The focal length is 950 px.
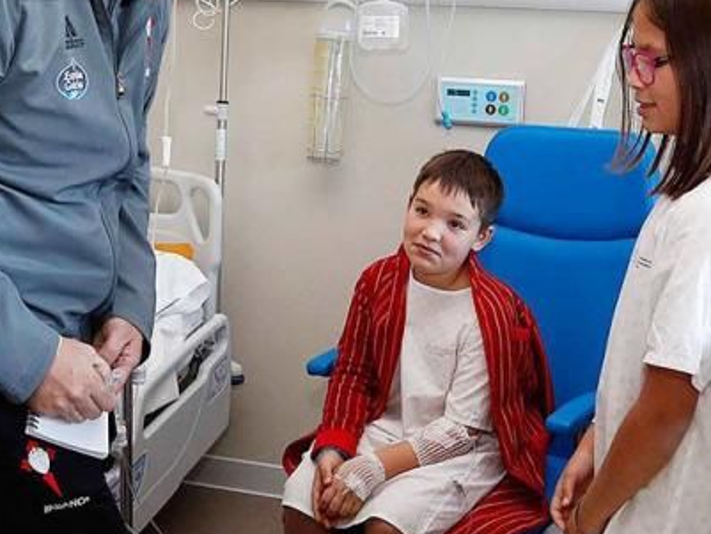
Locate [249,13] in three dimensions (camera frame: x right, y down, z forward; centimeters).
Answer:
(-31, -74, 274)

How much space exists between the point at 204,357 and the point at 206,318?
110mm

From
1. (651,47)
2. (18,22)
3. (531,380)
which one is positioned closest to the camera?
(18,22)

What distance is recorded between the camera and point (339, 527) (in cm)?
182

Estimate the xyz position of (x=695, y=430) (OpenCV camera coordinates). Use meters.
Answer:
(0.45, 0.21, 1.23)

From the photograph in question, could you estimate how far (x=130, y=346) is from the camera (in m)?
1.34

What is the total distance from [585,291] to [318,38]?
1.10m

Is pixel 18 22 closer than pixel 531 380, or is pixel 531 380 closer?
pixel 18 22

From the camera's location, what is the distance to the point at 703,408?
123 cm

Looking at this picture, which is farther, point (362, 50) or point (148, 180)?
point (362, 50)

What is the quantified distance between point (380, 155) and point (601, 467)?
5.13 ft

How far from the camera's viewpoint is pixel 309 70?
107 inches

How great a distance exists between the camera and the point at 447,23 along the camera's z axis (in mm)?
2617

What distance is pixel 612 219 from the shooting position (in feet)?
6.90

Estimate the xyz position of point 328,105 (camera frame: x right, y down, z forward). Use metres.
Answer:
(-0.07, -0.46, 2.68)

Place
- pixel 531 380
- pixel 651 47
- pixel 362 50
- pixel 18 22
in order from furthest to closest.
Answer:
pixel 362 50 → pixel 531 380 → pixel 651 47 → pixel 18 22

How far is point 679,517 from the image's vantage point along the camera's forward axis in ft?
4.04

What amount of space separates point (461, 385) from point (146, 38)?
99 cm

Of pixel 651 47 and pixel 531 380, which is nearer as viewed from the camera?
pixel 651 47

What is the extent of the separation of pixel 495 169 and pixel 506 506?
735 mm

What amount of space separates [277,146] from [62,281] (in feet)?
5.36

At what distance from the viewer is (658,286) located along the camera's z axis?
1238mm

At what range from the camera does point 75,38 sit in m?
1.14
